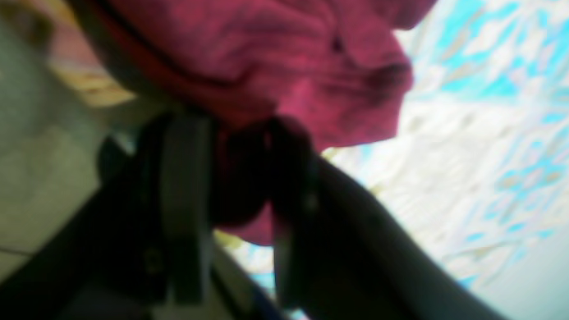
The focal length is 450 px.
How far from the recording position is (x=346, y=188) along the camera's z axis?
0.09m

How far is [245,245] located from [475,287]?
0.725 feet

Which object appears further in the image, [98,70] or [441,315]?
[98,70]

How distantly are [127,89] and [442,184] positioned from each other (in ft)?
0.55

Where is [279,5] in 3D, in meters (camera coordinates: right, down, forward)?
(-0.002, -0.035, 0.105)

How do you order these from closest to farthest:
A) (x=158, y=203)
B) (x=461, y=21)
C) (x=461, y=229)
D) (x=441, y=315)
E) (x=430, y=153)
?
(x=441, y=315), (x=158, y=203), (x=461, y=21), (x=430, y=153), (x=461, y=229)

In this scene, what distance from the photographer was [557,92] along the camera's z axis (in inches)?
9.43

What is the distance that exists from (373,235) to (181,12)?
60 mm

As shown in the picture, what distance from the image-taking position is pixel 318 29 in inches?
4.38

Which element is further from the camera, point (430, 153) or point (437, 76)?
point (430, 153)

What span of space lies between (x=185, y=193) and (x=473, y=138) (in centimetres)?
17.6

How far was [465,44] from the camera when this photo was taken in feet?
0.60

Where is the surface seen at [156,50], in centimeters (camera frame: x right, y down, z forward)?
(-2.9, -2.5, 10.1)

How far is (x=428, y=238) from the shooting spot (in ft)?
0.84

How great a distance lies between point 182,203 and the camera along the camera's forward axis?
8.4 cm

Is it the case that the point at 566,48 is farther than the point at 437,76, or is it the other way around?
the point at 566,48

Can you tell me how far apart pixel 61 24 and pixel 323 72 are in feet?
0.22

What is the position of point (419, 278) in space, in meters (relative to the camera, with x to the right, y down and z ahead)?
(0.019, 0.017, 0.067)

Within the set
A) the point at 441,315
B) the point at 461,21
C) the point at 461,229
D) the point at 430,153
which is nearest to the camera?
the point at 441,315

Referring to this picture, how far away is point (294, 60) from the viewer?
0.11m

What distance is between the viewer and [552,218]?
1.091ft

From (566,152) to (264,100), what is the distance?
24.1cm

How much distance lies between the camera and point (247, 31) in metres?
0.10
